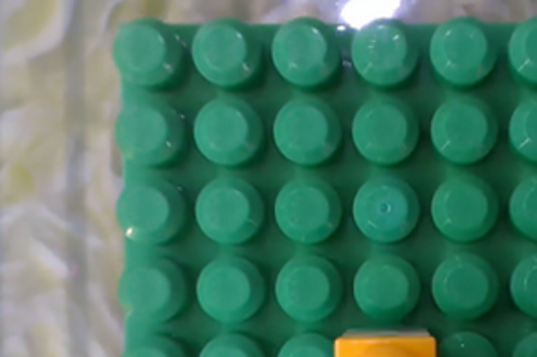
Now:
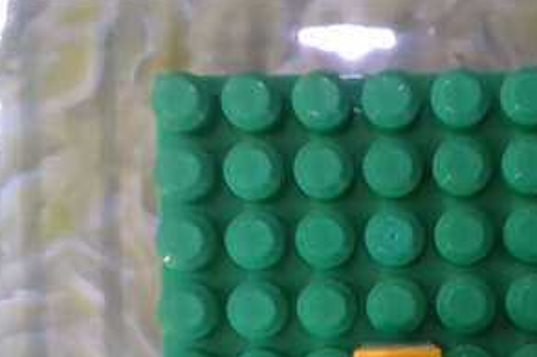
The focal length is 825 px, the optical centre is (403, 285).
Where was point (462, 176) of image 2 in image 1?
[464, 140]
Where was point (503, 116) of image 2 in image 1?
[511, 72]
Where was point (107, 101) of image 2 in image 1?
[74, 50]
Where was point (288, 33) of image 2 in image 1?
out of view
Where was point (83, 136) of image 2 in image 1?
[48, 89]
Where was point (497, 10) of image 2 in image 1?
out of view
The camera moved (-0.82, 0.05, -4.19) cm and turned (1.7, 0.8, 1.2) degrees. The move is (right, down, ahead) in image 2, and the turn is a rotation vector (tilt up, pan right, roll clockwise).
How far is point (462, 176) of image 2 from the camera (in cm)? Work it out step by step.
In image 1: (464, 140)
Lens distortion: small
Without the rotation = (464, 140) rotated by (-1.7, -0.8, -1.2) degrees = (449, 164)
Disparity in x = 449 − 462 = -13 px
Pixels from centre = 449 − 403 = 46 px
Depth = (focal length × move right − pixels from centre × move ahead) ÷ disparity = (825 × (-0.82) − 46 × (-4.19)) ÷ (-13) = (-676.5 − (-192.74)) ÷ (-13) = -483.76 ÷ (-13) = 37.2 cm
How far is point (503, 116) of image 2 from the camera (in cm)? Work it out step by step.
In image 1: (511, 72)
Lens distortion: small
Without the rotation = (511, 72) rotated by (-1.7, -0.8, -1.2) degrees = (494, 96)
Disparity in y = 96 − 116 = -20 px
Pixels from centre = 96 − 285 = -189 px
Depth = (focal length × move down − pixels from centre × move ahead) ÷ disparity = (825 × 0.05 − (-189) × (-4.19)) ÷ (-20) = (41.25 − 791.91) ÷ (-20) = -750.66 ÷ (-20) = 37.5 cm
